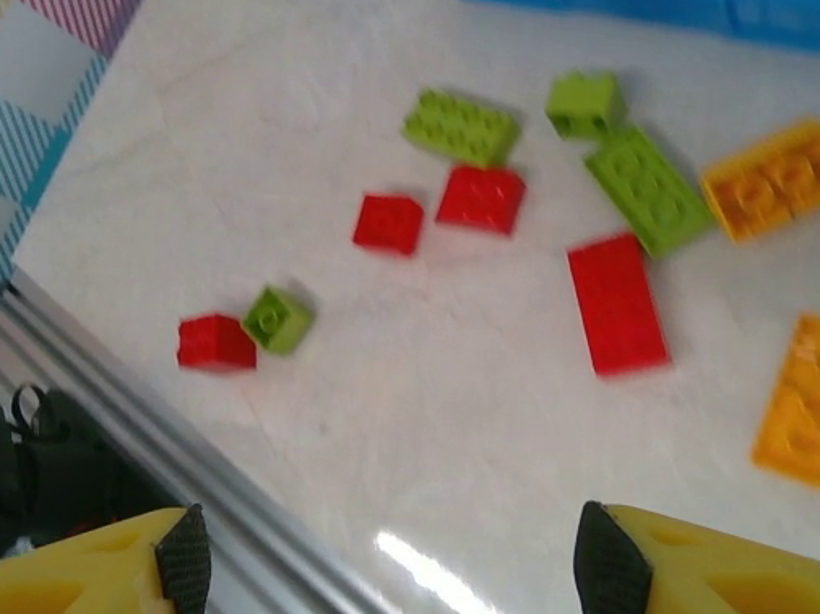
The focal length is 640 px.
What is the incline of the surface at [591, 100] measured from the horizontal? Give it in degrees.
3°.
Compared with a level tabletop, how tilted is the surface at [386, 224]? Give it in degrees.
11°.
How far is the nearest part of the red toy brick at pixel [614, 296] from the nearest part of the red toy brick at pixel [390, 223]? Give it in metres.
0.09 meters.
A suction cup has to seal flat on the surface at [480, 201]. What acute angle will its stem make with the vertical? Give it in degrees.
3°.
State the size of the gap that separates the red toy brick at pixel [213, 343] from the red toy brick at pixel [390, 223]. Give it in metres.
0.10 meters.
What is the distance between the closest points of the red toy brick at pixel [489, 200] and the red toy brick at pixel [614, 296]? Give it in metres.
0.04 meters.
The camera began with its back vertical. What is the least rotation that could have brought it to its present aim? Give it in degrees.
59°.
